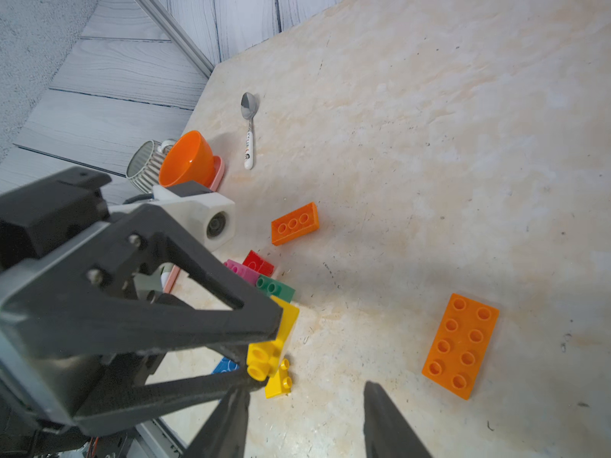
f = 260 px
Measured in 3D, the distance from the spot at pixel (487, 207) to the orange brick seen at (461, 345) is 0.11 metres.
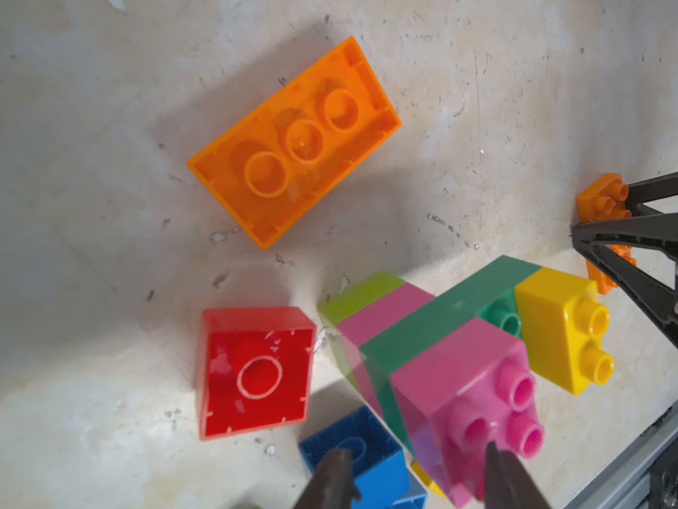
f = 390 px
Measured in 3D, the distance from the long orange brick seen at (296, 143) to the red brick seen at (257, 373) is 0.07 metres.
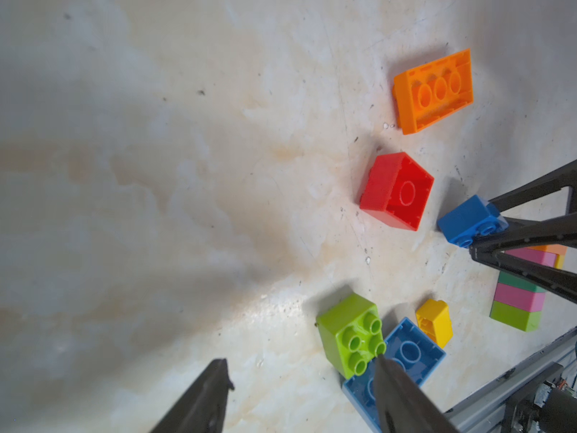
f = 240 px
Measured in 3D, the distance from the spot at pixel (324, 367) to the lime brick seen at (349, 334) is 0.04 metres.
